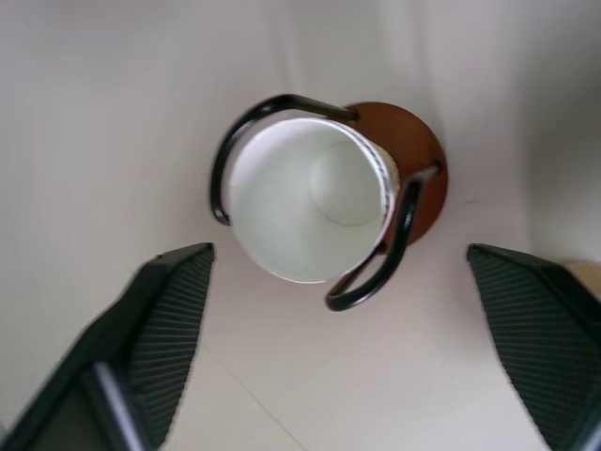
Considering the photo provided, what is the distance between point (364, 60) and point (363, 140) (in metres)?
0.116

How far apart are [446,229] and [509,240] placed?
0.039 metres

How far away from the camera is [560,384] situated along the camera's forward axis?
6.7 centimetres

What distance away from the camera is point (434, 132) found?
0.242m

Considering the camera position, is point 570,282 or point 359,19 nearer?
point 570,282

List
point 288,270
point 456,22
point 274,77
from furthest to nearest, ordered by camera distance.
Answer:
point 274,77 → point 456,22 → point 288,270

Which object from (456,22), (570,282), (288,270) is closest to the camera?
(570,282)

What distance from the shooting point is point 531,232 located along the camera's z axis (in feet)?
0.766

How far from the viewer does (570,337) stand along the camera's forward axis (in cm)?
6.4

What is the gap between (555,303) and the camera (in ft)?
0.220

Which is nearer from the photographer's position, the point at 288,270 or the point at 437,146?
the point at 288,270

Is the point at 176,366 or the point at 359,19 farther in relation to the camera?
the point at 359,19

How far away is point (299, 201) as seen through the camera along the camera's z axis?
239 millimetres

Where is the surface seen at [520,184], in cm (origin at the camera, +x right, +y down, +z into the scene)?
(13.7, -2.7, 23.0)

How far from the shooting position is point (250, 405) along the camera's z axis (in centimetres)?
35.9

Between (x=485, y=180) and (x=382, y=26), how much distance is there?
12.0 cm

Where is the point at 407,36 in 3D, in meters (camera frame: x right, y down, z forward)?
(0.068, -0.123, 0.235)

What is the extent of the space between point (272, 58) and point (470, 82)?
0.449 feet

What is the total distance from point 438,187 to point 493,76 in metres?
0.074

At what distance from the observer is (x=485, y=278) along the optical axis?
9.5 cm

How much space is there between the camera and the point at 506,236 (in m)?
0.239

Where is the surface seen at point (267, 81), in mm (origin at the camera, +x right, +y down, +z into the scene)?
(-25, -109, 275)

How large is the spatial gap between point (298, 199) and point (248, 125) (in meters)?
0.089
